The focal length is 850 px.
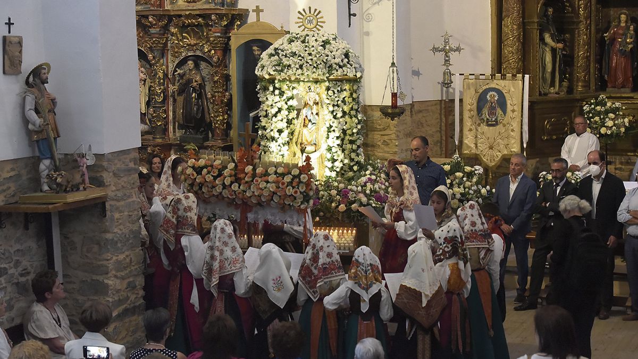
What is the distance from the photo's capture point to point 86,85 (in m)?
7.51

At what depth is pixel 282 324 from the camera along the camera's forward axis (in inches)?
215

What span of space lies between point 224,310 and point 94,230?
55.7 inches

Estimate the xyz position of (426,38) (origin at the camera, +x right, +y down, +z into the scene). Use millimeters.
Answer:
(1943, -2543, 15352)

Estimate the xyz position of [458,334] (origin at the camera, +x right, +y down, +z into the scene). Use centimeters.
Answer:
(113, 125, 689)

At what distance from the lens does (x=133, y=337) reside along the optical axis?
7.95 metres

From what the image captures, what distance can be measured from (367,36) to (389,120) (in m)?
1.46

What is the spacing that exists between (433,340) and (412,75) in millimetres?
8792

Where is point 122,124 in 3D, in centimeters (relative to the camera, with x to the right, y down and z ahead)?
(-179, -50, 777)

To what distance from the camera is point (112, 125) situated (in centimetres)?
762

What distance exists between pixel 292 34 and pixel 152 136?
3.62 meters

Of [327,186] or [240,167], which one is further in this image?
[327,186]

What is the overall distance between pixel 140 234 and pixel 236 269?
140 centimetres

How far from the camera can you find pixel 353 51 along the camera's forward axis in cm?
1176

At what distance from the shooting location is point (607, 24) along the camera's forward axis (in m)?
16.5

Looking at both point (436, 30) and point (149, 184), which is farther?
point (436, 30)

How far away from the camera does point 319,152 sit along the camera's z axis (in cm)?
1179

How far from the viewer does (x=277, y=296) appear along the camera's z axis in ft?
22.9

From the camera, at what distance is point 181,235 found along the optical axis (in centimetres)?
759

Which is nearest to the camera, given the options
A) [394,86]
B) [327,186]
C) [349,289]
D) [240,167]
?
[349,289]

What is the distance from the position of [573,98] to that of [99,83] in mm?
10865

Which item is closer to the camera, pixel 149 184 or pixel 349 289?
pixel 349 289

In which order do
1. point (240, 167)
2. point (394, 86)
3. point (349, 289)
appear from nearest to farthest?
point (349, 289) → point (240, 167) → point (394, 86)
